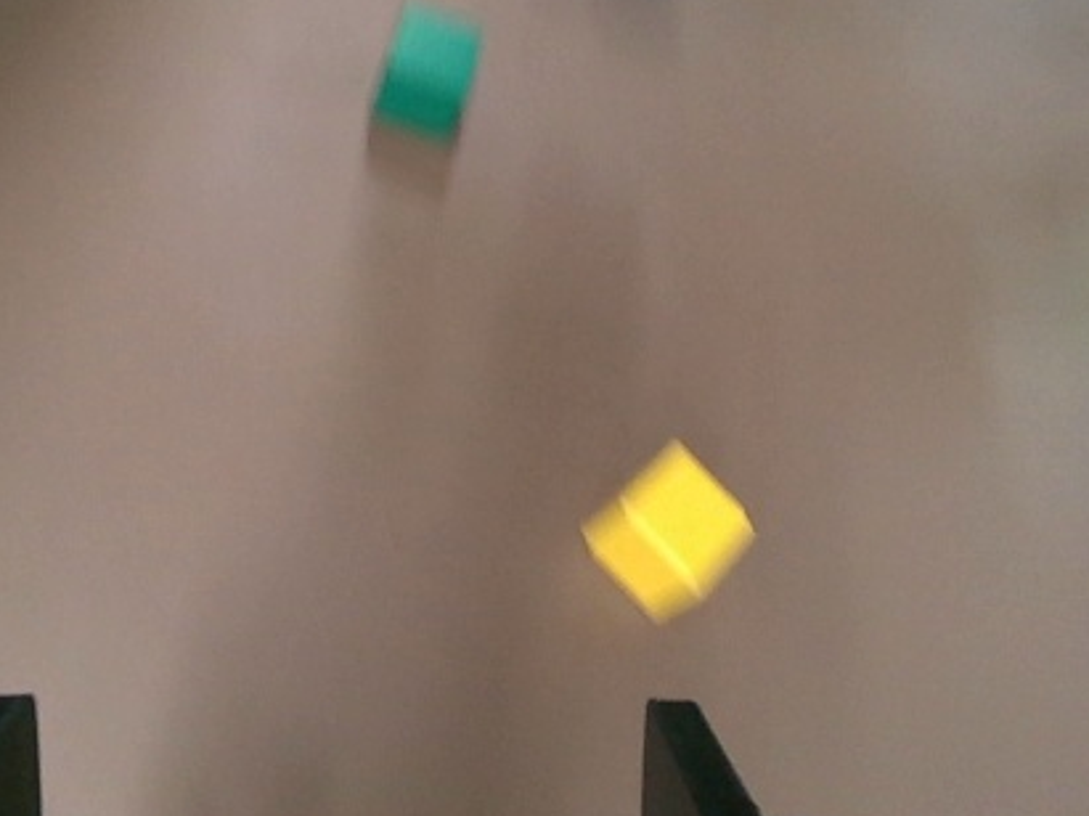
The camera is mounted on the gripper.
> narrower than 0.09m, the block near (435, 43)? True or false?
true
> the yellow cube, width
roughly 0.069m
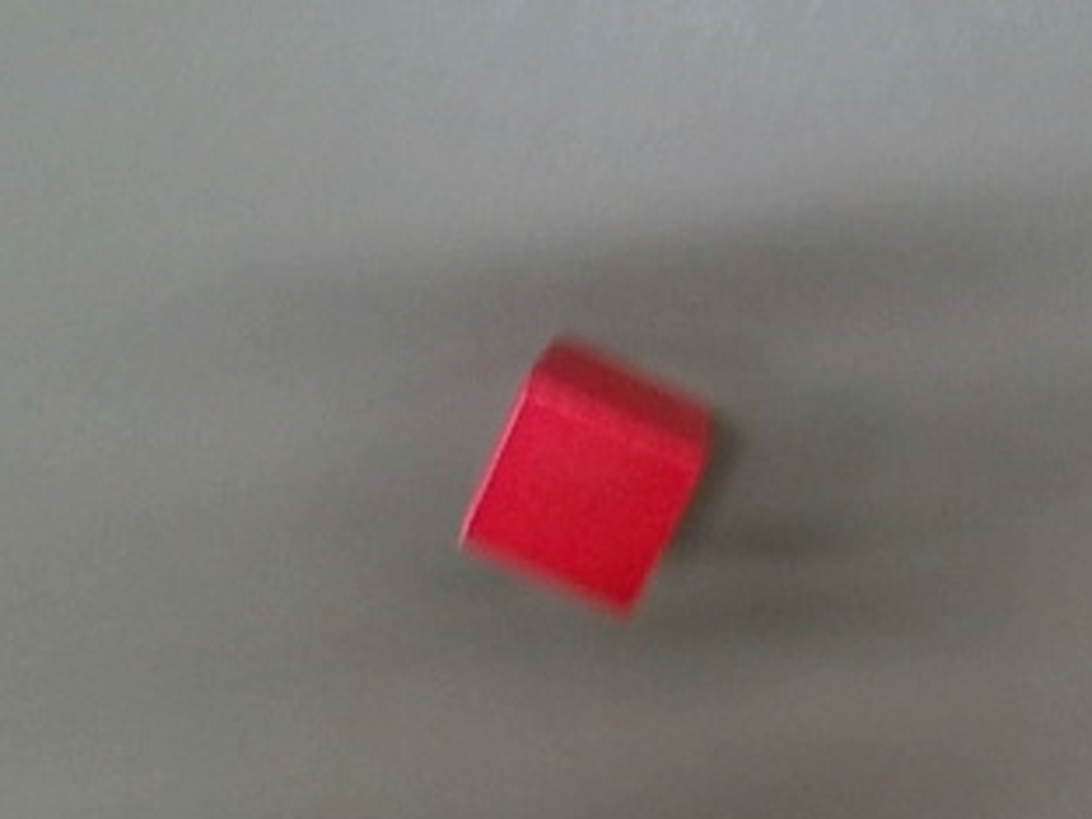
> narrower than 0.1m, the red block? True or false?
true
